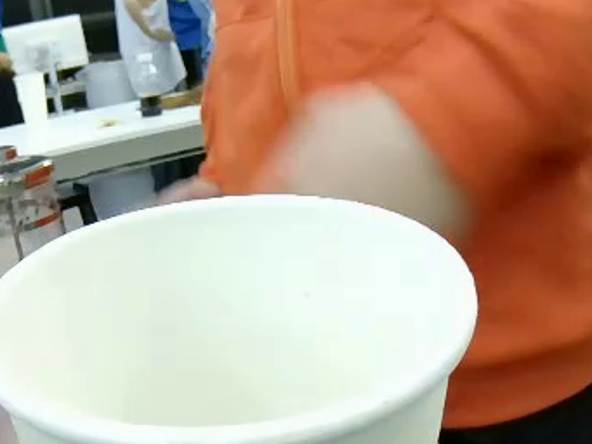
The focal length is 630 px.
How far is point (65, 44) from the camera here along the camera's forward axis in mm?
4457

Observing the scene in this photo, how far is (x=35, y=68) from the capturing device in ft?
14.119

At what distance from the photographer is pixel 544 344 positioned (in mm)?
344

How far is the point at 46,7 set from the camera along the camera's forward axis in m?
5.487

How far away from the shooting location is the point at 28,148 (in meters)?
1.533

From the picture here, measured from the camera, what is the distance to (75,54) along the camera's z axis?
14.872 feet
